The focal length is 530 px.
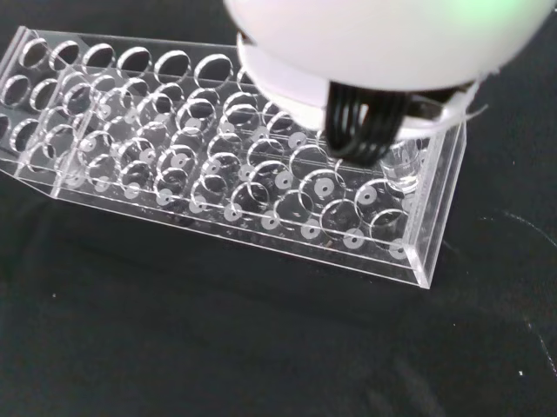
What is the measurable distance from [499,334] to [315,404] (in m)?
0.090

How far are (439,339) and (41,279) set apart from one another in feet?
0.777

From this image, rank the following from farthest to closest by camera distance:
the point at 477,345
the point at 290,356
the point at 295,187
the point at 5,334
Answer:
the point at 5,334 > the point at 295,187 > the point at 290,356 > the point at 477,345

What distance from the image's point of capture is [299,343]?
0.265m

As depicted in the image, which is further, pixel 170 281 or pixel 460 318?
pixel 170 281

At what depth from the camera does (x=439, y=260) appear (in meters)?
0.258

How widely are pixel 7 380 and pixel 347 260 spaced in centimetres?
21.1

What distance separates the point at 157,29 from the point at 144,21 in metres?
0.015

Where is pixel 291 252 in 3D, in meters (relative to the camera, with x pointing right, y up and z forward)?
(0.005, -0.023, 0.283)

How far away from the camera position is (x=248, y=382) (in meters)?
0.266

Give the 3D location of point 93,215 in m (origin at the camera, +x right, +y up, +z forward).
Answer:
(-0.117, -0.004, 0.335)

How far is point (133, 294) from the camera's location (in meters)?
0.305

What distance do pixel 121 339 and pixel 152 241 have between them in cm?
5.8

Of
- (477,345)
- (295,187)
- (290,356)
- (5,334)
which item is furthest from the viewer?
(5,334)

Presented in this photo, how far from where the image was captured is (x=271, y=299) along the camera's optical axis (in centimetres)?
27.8

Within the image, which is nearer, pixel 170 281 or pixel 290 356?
pixel 290 356

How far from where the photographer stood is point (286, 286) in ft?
0.910

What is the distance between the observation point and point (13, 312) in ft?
1.077

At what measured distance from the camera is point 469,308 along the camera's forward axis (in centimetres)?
24.5

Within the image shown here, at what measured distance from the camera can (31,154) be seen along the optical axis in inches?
11.87

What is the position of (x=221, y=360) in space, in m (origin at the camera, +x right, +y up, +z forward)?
(-0.031, -0.078, 0.275)

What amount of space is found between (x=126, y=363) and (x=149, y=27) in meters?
0.230

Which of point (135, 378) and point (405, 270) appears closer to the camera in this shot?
point (405, 270)
